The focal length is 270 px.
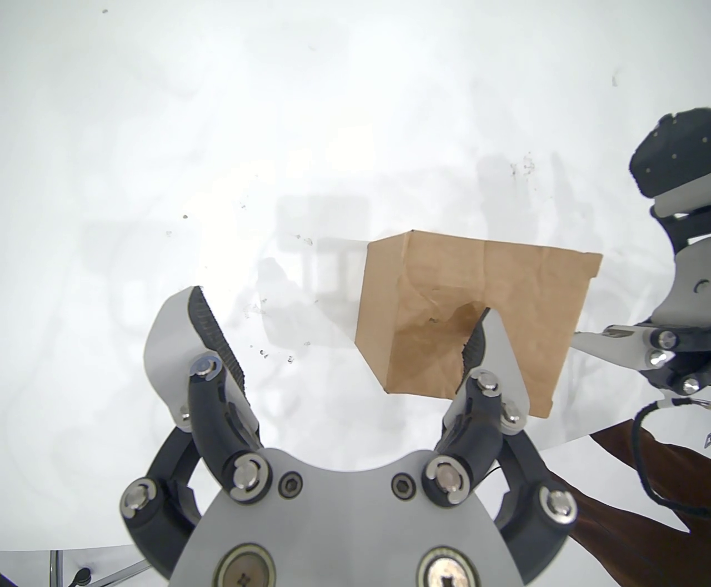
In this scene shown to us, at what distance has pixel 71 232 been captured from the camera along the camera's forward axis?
0.167 meters

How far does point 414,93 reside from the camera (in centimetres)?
19.1

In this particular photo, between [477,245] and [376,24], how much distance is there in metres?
0.185

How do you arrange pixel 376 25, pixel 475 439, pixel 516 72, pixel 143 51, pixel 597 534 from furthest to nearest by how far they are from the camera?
pixel 597 534
pixel 516 72
pixel 376 25
pixel 143 51
pixel 475 439

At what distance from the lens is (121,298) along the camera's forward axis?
18.0cm

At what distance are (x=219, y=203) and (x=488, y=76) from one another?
0.228 meters

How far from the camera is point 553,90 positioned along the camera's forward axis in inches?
8.21

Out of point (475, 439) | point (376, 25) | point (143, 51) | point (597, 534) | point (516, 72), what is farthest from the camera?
point (597, 534)

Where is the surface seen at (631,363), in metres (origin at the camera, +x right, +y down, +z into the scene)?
(0.146, 0.033, 0.125)

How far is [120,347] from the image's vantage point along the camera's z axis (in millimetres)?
185

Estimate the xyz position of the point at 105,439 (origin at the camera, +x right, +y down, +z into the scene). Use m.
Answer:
(-0.187, 0.109, 0.193)

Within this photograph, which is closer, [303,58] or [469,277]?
[469,277]

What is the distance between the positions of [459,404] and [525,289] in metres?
0.072

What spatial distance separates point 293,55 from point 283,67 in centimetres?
1.1

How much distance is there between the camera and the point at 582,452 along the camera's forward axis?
1240 mm

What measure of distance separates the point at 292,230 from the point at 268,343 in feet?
0.284

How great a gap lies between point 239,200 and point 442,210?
0.154 m

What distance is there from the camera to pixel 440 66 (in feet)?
0.623

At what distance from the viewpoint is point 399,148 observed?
0.196 metres

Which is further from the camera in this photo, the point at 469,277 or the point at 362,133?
the point at 362,133

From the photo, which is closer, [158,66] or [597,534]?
[158,66]

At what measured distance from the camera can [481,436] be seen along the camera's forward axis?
6.8cm

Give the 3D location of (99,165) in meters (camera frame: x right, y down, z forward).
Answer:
(-0.162, -0.088, 0.164)
